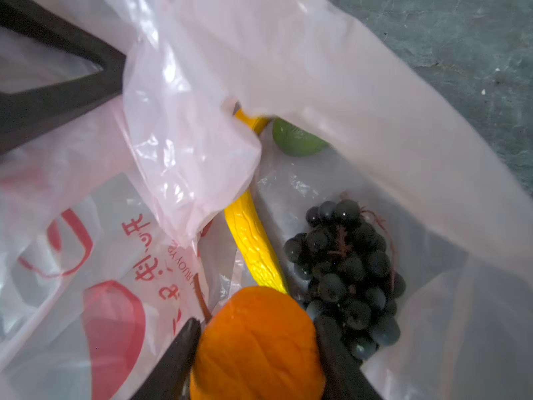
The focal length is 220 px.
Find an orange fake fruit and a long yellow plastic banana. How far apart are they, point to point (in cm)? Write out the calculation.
Orange fake fruit: at (257, 359), depth ≈ 6.8 cm
Long yellow plastic banana: at (244, 222), depth ≈ 19.3 cm
Gap across the image ≈ 3.0 cm
Depth gap = 19.3 - 6.8 = 12.5 cm
Total distance = √(gap across the image² + depth gap²) = √(3.0² + 12.5²) = 12.9 cm
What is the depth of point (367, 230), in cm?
16.1
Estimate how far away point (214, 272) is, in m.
0.221
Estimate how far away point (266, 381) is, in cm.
6.6
